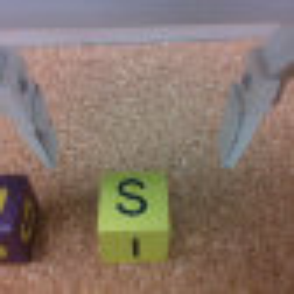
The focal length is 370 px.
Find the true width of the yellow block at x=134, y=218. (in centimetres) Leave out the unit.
3.1
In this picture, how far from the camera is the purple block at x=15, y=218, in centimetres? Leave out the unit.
17.2
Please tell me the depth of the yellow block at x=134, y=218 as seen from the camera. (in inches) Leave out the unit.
6.8
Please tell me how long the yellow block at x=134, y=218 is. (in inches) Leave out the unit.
1.7
